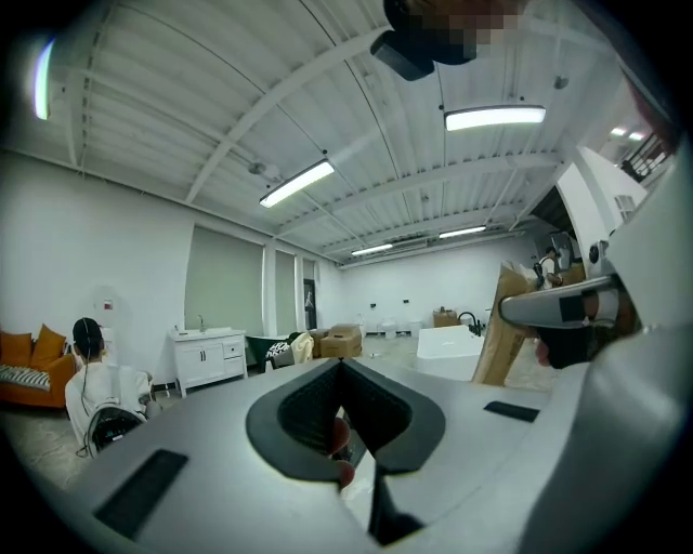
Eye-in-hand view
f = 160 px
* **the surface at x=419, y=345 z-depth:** 1.6m
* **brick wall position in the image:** Not found
